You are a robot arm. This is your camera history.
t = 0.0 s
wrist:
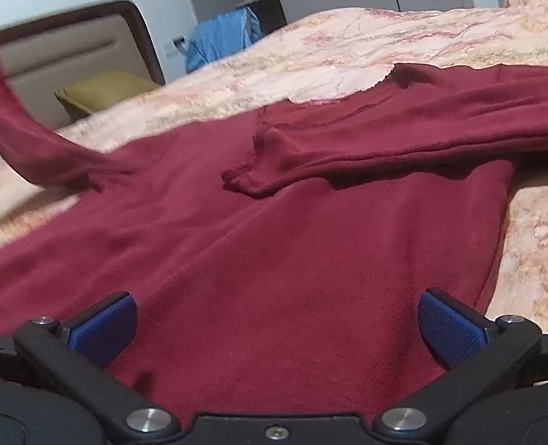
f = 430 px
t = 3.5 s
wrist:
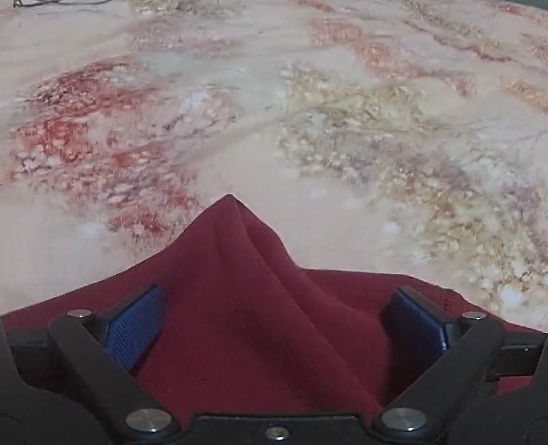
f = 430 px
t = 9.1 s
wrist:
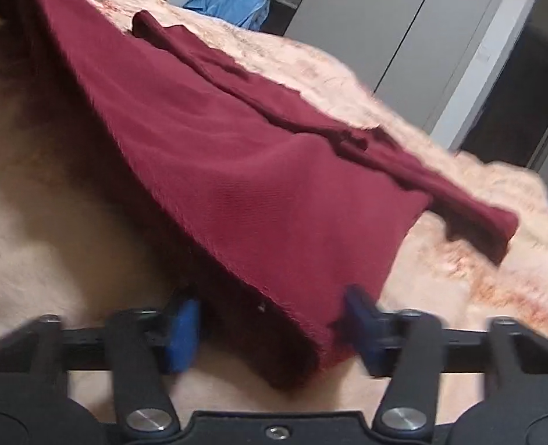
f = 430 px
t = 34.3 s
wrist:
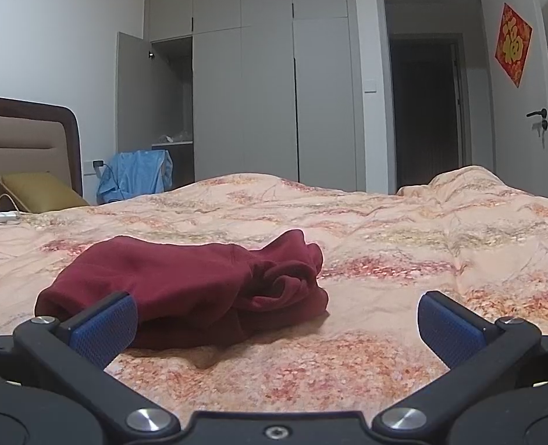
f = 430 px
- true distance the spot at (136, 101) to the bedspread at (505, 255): 329.7 cm.
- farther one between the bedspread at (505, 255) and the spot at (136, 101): The spot at (136, 101).
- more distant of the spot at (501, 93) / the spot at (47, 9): The spot at (501, 93).
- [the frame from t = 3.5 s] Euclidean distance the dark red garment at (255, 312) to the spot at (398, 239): 10.9 cm.
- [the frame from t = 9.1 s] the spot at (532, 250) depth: 49.7 cm.
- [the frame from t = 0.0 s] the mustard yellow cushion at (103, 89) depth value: 172.1 cm.
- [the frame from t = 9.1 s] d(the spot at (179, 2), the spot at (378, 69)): 146.7 cm.
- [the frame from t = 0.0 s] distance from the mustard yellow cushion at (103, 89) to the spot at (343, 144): 168.4 cm.
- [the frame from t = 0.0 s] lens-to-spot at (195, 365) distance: 14.8 cm.
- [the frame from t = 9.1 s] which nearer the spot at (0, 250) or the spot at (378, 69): The spot at (0, 250).
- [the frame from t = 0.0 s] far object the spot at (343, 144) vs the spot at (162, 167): The spot at (162, 167).
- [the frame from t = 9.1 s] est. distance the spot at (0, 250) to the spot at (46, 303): 3.0 cm.
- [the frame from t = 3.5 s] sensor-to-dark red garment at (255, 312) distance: 12.1 cm.
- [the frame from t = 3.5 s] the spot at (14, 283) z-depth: 15.0 cm.
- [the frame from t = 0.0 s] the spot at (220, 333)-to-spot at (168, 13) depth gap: 243.0 cm.
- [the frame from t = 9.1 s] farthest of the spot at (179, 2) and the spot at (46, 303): The spot at (179, 2).
